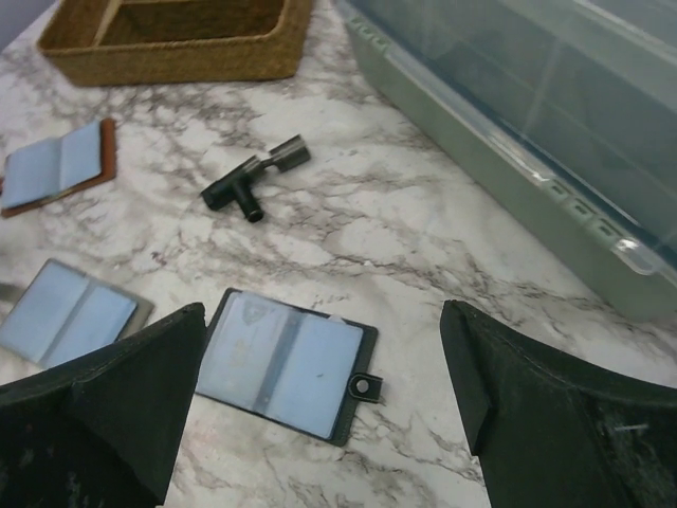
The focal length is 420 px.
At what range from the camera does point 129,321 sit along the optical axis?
416mm

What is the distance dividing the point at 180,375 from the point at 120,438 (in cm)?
3.3

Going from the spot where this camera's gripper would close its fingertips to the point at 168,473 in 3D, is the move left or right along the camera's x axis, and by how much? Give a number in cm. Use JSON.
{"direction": "left", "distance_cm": 4.4}

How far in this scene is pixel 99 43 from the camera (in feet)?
1.75

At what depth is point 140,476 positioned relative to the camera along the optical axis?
0.331 ft

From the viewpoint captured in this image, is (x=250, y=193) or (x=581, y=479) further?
(x=250, y=193)

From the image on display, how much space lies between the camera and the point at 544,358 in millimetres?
90

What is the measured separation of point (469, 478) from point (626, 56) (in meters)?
0.30

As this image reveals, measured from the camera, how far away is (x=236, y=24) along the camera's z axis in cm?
55.3

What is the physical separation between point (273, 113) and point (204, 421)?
352 mm

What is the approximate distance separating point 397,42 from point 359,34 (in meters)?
0.04

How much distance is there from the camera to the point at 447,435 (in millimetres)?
331

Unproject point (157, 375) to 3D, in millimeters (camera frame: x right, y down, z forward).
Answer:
(-50, 32, 110)

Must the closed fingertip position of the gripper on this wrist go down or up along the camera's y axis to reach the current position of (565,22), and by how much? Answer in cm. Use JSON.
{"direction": "up", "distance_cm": 14.5}

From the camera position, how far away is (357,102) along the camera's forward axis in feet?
1.60

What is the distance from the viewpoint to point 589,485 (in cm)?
6.6

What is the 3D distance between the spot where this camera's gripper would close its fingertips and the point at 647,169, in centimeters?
20.2

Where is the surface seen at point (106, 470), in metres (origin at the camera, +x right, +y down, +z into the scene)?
(-0.050, 0.045, 0.087)

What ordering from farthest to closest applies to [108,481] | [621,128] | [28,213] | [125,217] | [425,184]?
[28,213], [125,217], [425,184], [621,128], [108,481]

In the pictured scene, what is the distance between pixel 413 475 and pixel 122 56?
58.0cm

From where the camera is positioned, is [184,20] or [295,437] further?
[184,20]

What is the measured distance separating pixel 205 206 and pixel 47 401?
41.7 cm

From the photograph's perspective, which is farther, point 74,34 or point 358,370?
point 74,34

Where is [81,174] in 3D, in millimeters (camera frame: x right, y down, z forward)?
(-322, -103, 509)

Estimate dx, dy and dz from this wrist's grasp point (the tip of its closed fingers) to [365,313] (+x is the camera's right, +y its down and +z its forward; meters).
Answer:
(0.028, 0.033, 0.235)

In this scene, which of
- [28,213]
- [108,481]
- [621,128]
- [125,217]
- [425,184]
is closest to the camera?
[108,481]

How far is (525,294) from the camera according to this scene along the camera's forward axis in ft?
1.19
